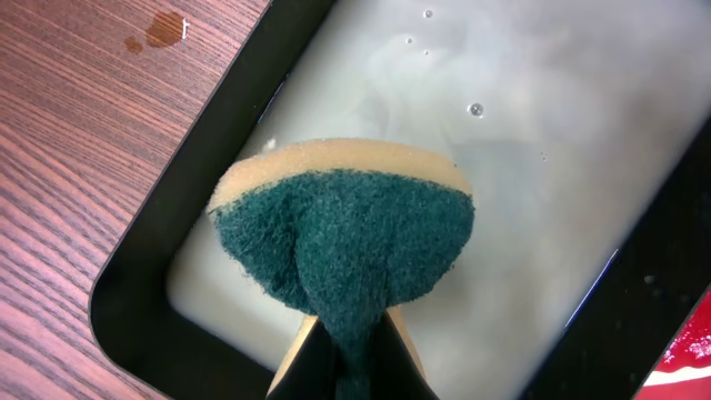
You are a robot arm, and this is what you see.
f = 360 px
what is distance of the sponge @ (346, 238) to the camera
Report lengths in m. 0.074
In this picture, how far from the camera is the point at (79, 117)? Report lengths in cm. 16.4
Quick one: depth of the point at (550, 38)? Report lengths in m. 0.164
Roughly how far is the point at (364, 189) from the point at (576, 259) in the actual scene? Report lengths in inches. 5.5
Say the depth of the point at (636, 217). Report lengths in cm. 16.6
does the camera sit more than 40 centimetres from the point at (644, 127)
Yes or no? No.
